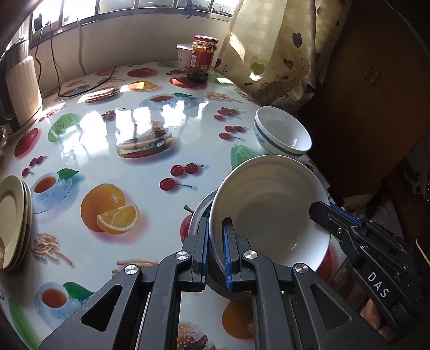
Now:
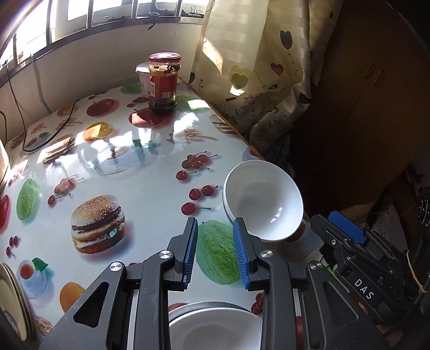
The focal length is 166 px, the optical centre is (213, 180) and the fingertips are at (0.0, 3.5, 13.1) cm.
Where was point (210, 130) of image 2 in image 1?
[236, 96]
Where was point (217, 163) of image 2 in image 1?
[244, 115]
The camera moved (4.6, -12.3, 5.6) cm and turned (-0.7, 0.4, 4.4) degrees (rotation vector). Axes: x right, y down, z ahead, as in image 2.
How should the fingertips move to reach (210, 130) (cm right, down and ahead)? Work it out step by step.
In image 1: (236, 96)
Lens distortion: too large to triangulate
Depth by eye ~ 33.1 cm
Right of the camera ~ -0.7 cm
Down from the camera ~ -10.4 cm
From the fingertips = (right, down, depth) - fingertips = (-0.7, -10.4, 33.1) - (0.0, 3.5, 13.1) = (-0.7, -13.9, 20.0) cm
Between the fingers? no
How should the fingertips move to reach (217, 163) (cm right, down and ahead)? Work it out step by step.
In image 1: (244, 115)
Lens distortion: too large to triangulate
Depth by eye ~ 28.6 cm
Right of the camera ~ 0.7 cm
Down from the camera ~ -3.1 cm
From the fingertips = (right, down, depth) - fingertips = (0.7, -3.1, 28.6) - (0.0, 3.5, 13.1) = (0.7, -6.6, 15.5) cm
Between the fingers? no
